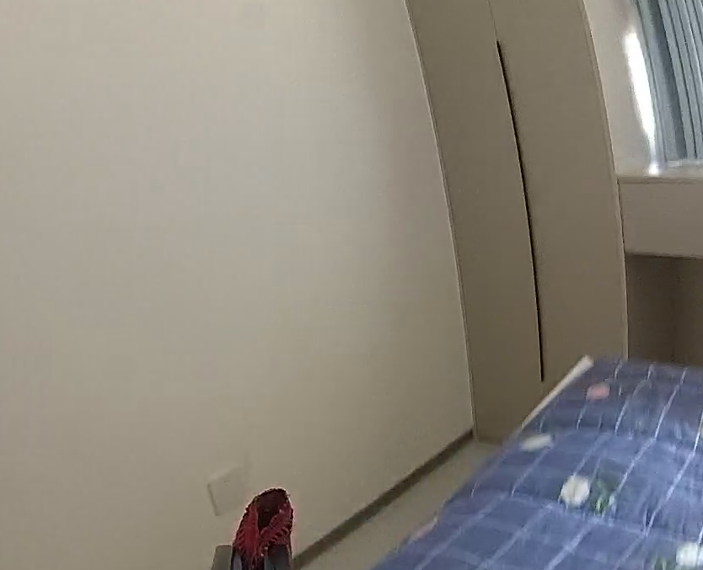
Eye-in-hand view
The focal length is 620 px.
> How much distance separates the camera from the point at [53, 183]? Give it in metres.
1.09
> What is the direct line distance between the point at [558, 8] and the point at [63, 392]? Give it in metres.
1.51
> Judging by depth only, is the point at [558, 8] nearer to the viewer than the point at [106, 428]?
no
